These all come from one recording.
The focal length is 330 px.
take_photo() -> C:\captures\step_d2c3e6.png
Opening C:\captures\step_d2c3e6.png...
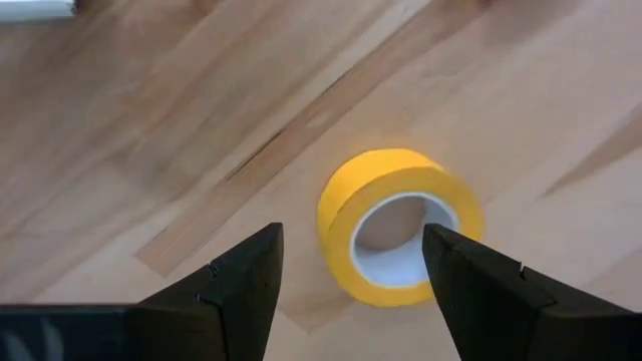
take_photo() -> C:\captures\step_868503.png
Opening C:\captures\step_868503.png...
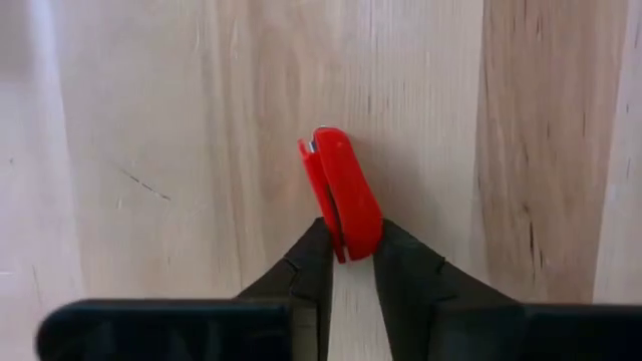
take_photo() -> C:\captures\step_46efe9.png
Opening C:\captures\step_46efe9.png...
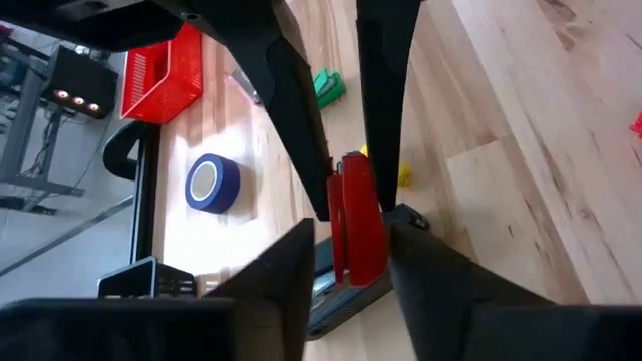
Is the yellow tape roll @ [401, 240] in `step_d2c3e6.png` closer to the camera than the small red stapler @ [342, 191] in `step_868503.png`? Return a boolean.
False
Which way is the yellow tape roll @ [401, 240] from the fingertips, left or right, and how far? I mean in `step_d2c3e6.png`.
Right 26 mm.
